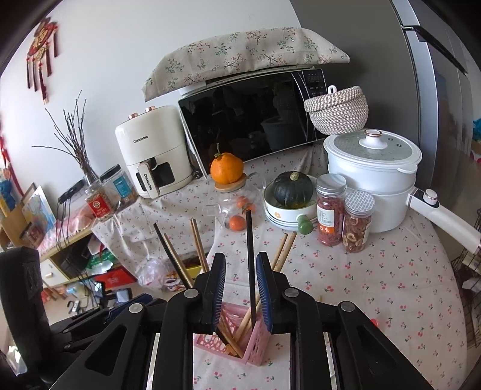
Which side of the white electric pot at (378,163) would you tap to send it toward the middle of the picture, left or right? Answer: right
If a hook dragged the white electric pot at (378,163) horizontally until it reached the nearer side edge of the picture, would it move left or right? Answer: right
